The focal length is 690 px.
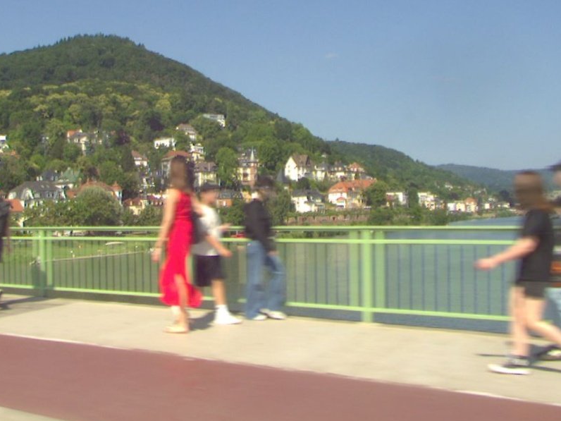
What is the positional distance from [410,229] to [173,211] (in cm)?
258

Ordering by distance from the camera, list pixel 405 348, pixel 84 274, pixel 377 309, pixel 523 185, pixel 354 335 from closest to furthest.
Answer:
pixel 523 185 → pixel 405 348 → pixel 354 335 → pixel 377 309 → pixel 84 274

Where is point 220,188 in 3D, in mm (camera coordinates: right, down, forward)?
(-704, -243, 7977)

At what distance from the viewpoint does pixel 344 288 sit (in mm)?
8210

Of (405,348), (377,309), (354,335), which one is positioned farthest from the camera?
(377,309)

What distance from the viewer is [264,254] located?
8048 mm

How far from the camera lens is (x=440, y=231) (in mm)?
7733

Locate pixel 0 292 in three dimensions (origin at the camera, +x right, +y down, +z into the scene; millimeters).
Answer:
(-3722, 1050, 8735)

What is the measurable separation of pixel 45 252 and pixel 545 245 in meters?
7.11

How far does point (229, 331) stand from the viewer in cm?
754

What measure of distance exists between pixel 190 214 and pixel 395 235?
2.32m

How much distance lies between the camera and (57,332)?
288 inches

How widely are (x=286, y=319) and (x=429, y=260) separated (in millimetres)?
1783

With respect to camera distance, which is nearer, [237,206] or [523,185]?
[523,185]

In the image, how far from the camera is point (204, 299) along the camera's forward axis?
7.37 meters

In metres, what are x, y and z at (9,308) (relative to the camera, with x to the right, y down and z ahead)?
(-3.75, 1.31, 9.10)

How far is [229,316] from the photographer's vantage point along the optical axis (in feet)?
26.0

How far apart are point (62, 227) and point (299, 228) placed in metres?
3.77

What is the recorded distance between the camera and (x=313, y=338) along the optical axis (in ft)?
23.8

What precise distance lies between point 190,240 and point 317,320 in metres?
1.94

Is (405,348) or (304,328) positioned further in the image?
(304,328)

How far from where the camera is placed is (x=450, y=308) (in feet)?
25.8
